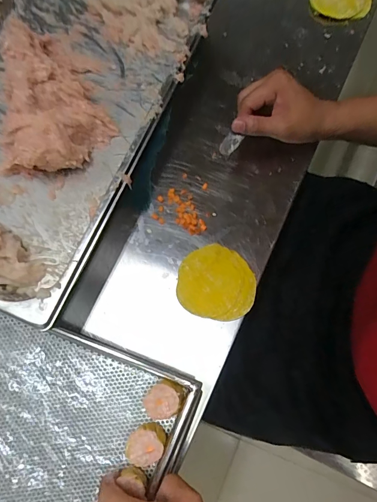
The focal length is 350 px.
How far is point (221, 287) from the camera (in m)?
0.435
